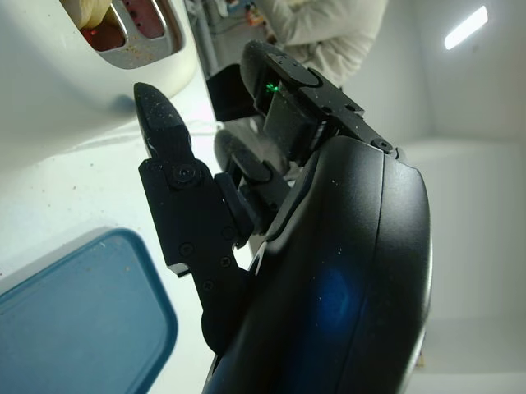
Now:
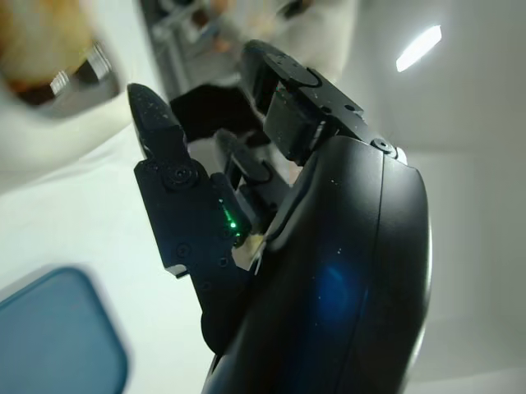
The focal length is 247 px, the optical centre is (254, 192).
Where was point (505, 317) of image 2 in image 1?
out of view
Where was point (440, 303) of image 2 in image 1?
[468, 299]
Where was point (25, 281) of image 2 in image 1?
[78, 242]
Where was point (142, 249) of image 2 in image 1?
hidden
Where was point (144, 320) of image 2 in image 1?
[183, 289]
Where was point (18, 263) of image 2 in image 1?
[72, 224]
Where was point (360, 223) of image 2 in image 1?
on the gripper
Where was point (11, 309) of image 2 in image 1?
[65, 269]
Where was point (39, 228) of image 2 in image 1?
[91, 192]
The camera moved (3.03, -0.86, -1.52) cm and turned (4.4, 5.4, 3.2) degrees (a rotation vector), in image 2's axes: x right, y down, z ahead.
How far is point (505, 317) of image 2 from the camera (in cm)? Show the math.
Same point in image 1: out of view, so can't triangulate
Estimated depth ≈ 276.4 cm
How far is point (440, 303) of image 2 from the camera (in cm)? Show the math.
Same point in image 1: (468, 299)
Lens distortion: small
Corrected for the turn = (468, 299) rotated by (-4.4, -5.4, -3.2) degrees = (442, 302)
Shift in x = 442 − 440 = 2 px, too small to triangulate
Estimated depth ≈ 305.7 cm
